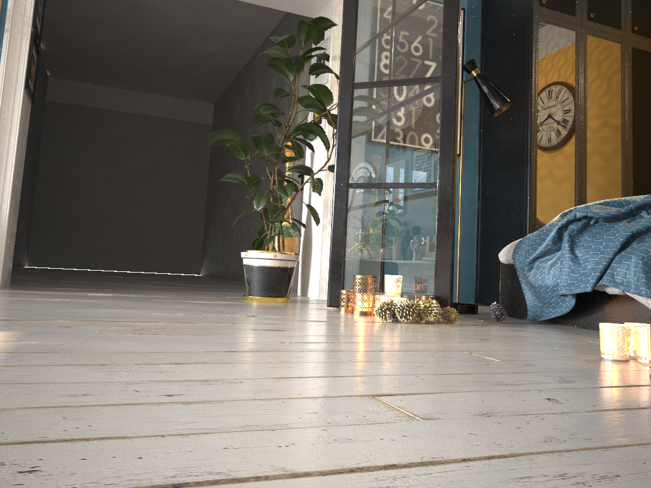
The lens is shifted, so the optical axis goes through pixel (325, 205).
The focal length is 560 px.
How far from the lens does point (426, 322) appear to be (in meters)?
2.46

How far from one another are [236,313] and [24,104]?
2.09 metres

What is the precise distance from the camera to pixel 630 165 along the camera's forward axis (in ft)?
14.4

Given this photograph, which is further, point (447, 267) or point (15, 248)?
point (15, 248)

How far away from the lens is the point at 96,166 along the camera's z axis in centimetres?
908

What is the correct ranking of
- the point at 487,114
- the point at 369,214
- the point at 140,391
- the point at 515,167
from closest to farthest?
1. the point at 140,391
2. the point at 369,214
3. the point at 515,167
4. the point at 487,114

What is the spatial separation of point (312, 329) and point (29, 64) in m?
2.59

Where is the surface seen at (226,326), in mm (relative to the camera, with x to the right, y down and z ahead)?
(-329, 401, 1869)

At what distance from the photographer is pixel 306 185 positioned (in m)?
4.36

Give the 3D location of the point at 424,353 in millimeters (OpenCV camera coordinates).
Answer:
(262, 390, 1480)

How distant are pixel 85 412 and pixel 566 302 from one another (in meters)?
2.38

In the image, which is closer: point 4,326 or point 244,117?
point 4,326

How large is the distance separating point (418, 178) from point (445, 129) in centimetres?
28

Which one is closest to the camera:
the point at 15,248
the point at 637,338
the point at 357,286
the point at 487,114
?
the point at 637,338

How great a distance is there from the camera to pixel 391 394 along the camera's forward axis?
0.95 metres

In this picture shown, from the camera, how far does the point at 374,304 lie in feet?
9.42

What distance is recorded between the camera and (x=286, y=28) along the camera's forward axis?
615cm

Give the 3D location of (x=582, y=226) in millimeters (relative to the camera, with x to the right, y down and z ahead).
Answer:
(1191, 97, 2612)

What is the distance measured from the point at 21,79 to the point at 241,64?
4.76m

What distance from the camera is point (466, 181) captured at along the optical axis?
4527 mm

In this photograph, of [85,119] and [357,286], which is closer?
[357,286]

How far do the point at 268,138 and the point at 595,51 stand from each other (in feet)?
8.92

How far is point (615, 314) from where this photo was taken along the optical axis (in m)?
2.45
